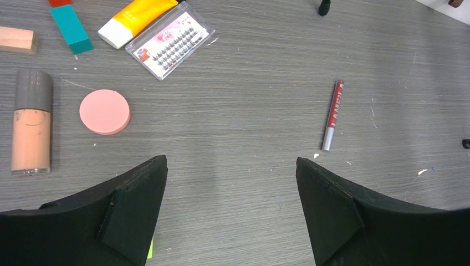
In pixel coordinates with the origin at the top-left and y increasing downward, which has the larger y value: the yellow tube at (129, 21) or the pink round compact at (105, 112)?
the pink round compact
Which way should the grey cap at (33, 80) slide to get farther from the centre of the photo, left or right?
left
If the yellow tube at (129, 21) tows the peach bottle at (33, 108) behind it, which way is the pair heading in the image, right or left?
right
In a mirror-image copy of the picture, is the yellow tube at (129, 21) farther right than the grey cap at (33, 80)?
no
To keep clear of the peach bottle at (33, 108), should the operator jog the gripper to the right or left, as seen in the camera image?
right
